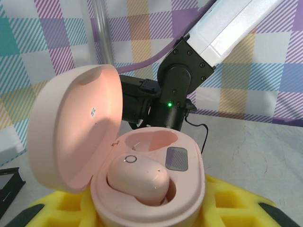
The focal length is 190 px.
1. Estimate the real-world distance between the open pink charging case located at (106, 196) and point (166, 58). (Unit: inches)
That's roughly 8.1 inches.
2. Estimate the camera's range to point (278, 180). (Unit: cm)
Depth: 35.7 centimetres.
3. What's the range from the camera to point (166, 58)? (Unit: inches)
I'd estimate 9.3 inches.
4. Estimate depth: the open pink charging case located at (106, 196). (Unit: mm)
Looks like 55 millimetres.
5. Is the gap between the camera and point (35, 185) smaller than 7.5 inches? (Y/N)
N
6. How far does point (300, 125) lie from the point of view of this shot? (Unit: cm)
I'd estimate 59.4 centimetres.
